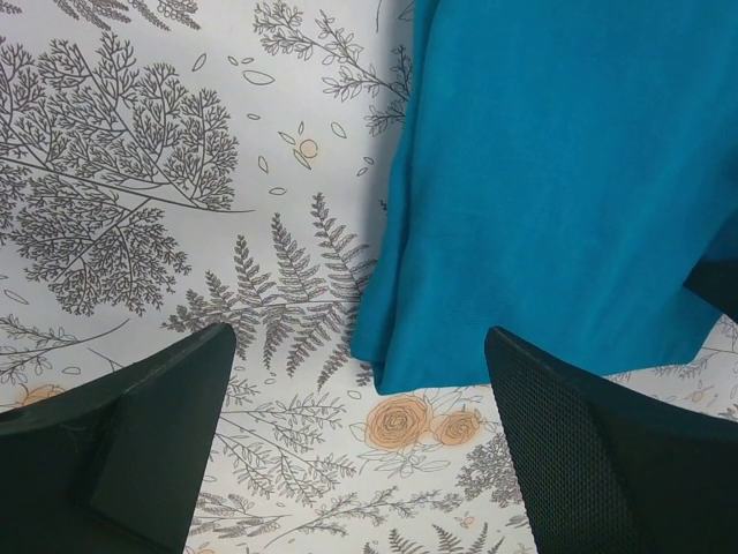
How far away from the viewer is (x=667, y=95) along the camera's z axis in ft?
0.615

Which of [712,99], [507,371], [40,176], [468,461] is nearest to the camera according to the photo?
[507,371]

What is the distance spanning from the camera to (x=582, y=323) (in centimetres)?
22.3

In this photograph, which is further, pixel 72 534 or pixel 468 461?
pixel 468 461

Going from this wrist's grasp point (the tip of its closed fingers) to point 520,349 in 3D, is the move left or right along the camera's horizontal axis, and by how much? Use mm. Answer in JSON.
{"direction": "right", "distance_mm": 43}

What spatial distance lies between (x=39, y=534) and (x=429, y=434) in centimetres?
22.8

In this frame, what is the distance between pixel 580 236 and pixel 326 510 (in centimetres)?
21.1

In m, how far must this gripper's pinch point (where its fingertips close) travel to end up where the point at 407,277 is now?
0.051

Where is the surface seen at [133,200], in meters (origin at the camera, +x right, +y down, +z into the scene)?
(-0.088, -0.031, 0.174)

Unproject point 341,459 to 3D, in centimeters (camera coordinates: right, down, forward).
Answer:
(-1.0, 10.2, 25.9)

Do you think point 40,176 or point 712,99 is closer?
point 40,176

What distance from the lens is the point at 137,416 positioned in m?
0.088

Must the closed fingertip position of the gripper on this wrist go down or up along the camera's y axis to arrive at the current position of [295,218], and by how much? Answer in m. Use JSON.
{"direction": "up", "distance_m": 0.045}

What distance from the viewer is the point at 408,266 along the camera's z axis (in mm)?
189

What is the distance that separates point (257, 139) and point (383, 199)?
59 millimetres

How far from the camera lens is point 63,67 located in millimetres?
151

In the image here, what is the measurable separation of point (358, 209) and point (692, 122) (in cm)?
15.0

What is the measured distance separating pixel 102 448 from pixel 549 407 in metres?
0.088

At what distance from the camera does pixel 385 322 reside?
208 mm

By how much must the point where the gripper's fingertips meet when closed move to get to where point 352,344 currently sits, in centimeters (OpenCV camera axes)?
(-0.2, 1.2, 6.8)

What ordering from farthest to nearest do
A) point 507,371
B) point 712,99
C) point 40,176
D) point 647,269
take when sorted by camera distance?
point 647,269, point 712,99, point 40,176, point 507,371

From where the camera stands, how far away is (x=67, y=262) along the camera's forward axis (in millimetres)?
177

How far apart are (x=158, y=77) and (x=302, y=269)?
0.093 meters

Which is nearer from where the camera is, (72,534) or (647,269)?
(72,534)

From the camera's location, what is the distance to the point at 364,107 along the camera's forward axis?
181mm

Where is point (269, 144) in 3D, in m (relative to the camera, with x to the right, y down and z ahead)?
(-0.036, -0.054, 0.178)

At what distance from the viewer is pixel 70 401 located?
83mm
